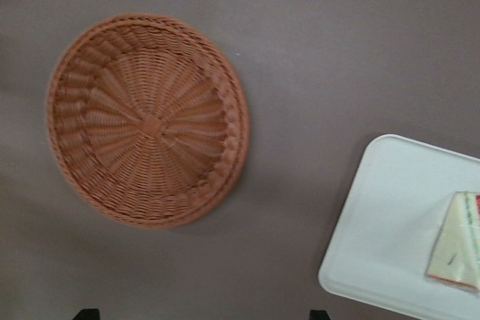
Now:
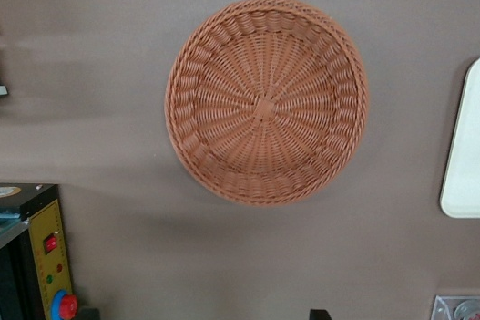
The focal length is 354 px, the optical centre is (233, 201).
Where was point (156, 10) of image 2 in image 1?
[68, 1]
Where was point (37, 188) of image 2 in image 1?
out of view
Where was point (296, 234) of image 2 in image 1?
[168, 263]
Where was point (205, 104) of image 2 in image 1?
[97, 106]
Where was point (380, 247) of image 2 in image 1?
[251, 301]
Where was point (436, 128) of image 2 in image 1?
[328, 195]
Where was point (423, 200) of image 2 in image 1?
[302, 265]
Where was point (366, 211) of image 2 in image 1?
[242, 260]
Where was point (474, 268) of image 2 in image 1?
out of view
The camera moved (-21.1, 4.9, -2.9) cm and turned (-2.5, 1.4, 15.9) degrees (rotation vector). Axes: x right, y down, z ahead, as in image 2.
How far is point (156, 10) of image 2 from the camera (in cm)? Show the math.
Match in image 1: (68, 1)
Lens distortion: small
With the camera's turn undone = (68, 1) rotated by (2.5, -1.4, -15.9) degrees = (1, 34)
Shift in x = 1 - 156 = -155 px
Pixels from centre = 1 - 233 = -232 px
Depth = (focal length · move right - pixels from centre · move ahead) / shift = (354 · (-21.1) - (-232) · (-2.9)) / (-155) = (-7469.4 - 672.8) / (-155) = -8142.2 / (-155) = 52.5 cm
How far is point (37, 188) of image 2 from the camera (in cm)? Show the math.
Match in image 1: out of view, so can't triangulate
Estimated depth ≈ 57.2 cm
